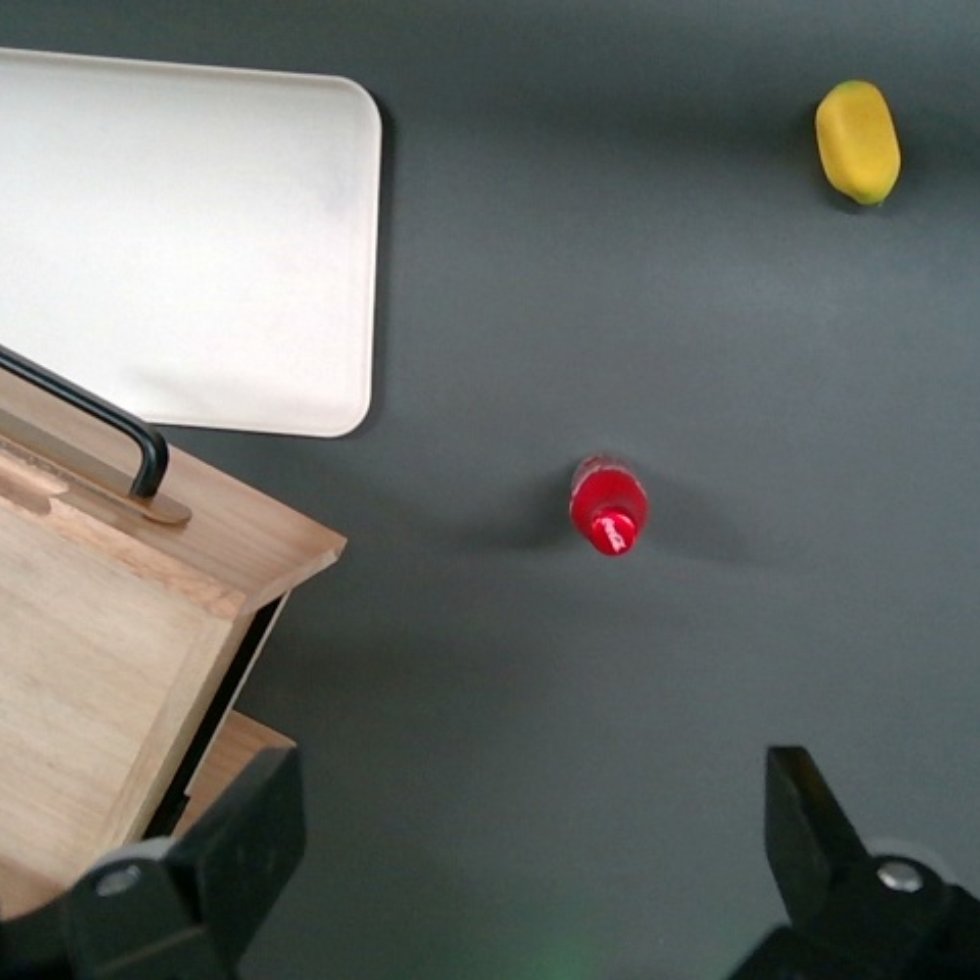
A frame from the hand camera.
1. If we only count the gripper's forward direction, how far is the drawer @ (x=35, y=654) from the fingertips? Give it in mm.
276
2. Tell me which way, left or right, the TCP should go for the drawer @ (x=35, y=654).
left
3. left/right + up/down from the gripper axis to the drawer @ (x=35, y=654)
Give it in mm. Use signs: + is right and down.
(-296, 75)
